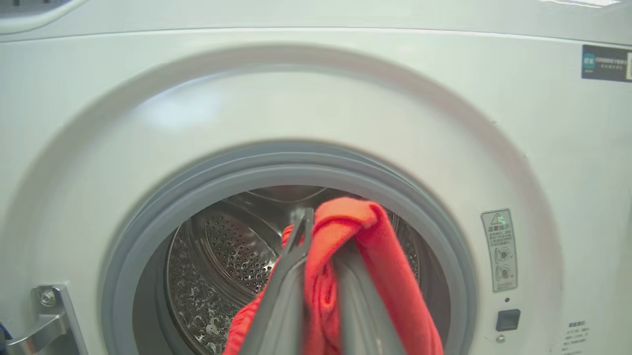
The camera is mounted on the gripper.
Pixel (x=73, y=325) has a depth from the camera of 197 mm.
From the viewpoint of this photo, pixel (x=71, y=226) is 178 mm away.
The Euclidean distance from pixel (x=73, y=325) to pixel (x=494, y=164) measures 382 mm.
